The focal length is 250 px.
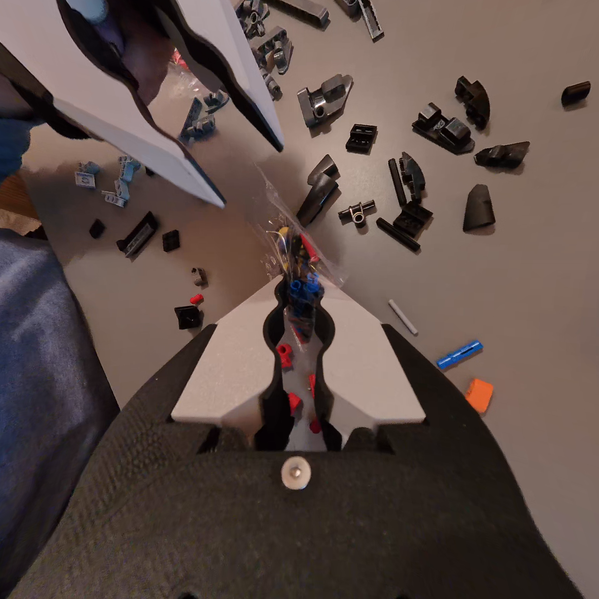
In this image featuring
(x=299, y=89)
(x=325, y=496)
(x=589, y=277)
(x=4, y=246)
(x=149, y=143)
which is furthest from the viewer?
(x=4, y=246)

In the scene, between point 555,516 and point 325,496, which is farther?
point 555,516

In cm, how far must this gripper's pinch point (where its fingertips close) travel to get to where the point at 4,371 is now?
25.0

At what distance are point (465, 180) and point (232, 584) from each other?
0.190 meters

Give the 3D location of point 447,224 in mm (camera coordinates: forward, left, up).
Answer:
(148, -87, 44)

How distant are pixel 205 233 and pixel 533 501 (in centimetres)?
26.6

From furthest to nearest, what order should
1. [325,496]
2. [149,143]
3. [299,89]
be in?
[299,89] > [149,143] > [325,496]

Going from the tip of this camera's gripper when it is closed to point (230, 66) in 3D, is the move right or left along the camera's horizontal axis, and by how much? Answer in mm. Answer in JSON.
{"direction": "left", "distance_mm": 28}

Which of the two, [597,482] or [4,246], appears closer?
[597,482]

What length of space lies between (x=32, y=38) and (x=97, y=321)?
23.4 cm

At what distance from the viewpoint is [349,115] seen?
0.177 meters

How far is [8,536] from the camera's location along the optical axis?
199 millimetres

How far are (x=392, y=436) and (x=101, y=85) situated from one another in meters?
0.148

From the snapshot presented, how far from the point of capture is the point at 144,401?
0.219 feet

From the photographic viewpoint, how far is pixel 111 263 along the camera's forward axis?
25.7cm

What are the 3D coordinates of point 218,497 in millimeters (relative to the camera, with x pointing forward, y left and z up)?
(46, 15, -36)

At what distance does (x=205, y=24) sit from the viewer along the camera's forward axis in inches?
3.73

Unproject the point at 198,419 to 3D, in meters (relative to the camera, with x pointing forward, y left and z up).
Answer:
(0.063, 0.025, -0.030)

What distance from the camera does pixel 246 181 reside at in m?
0.205

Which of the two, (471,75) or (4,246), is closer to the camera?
(471,75)

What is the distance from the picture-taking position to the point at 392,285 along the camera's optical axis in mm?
156

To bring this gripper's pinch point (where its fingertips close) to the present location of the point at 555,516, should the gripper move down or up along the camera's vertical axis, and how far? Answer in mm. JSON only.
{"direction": "down", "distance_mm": 117}

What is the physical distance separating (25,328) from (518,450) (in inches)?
14.35

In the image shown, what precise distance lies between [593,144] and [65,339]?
40.0 cm

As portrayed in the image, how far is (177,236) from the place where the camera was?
0.224 metres

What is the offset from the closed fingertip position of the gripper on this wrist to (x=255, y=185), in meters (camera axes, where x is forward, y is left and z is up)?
(0.049, 0.036, 0.077)

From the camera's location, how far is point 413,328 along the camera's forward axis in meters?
0.147
